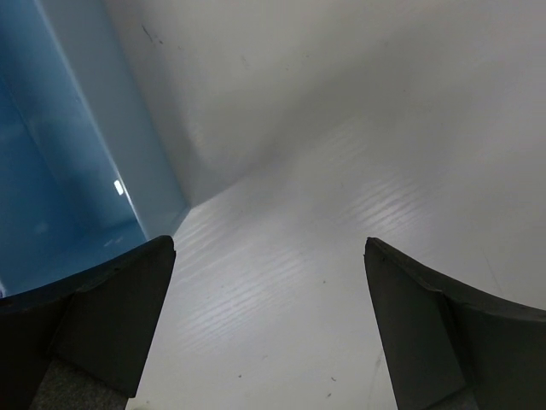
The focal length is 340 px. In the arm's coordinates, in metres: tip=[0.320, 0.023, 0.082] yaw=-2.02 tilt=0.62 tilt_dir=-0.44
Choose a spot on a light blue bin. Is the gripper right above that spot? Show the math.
Light blue bin: pixel (51, 154)
Going straight down, the gripper lands at: (272, 204)
Offset right in the image ≈ -0.129 m
Offset up in the image ≈ 0.035 m
Image right, in the arm's axes = (cos(yaw), sin(yaw)) = (cos(-2.02), sin(-2.02)) = (-0.434, -0.901)
Image up, in the arm's axes = (-sin(yaw), cos(yaw)) = (0.901, -0.434)
Move = offset right * image right + offset up * image up = -0.129 * (-0.434, -0.901) + 0.035 * (0.901, -0.434) = (0.088, 0.101) m
Target = tip + move = (0.320, 0.023) + (0.088, 0.101) = (0.408, 0.124) m
Length of the move = sqrt(0.088^2 + 0.101^2) = 0.134 m
Lined up (within 0.02 m)? 0.134 >= 0.02, so no
